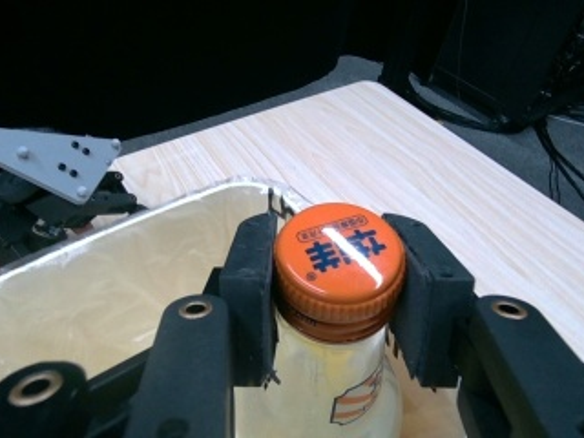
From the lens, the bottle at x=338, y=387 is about 0.087 m away.
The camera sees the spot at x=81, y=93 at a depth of 1.113 m.
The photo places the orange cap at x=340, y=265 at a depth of 0.080 m.
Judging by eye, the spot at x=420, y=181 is 0.435 m from the camera.
